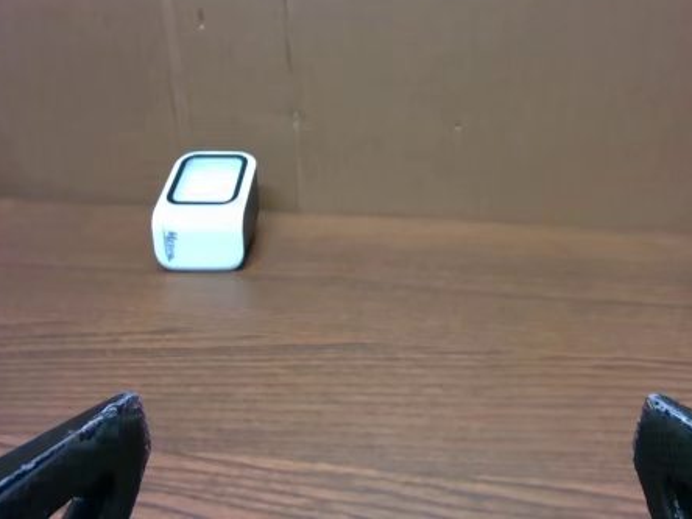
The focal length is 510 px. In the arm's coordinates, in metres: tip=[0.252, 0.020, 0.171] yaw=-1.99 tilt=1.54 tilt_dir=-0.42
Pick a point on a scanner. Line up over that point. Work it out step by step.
Scanner: pixel (206, 212)
Going straight down, the gripper lands: below the image
Gap right in the image ≈ -0.177 m
Gap up in the image ≈ 0.380 m
Image right, in the arm's axes = (cos(yaw), sin(yaw)) = (cos(-1.99), sin(-1.99)) = (-0.407, -0.913)
Image up, in the arm's axes = (-sin(yaw), cos(yaw)) = (0.913, -0.407)
Move = gap right × image right + gap up × image up = -0.177 × (-0.407, -0.913) + 0.380 × (0.913, -0.407) = (0.419, 0.007) m
Goal = tip + move = (0.252, 0.020) + (0.419, 0.007) = (0.671, 0.027) m
Distance to move = √(0.419² + 0.007²) = 0.419 m
Lined up before moving (within 0.02 m)? 0.419 ≥ 0.02, so no
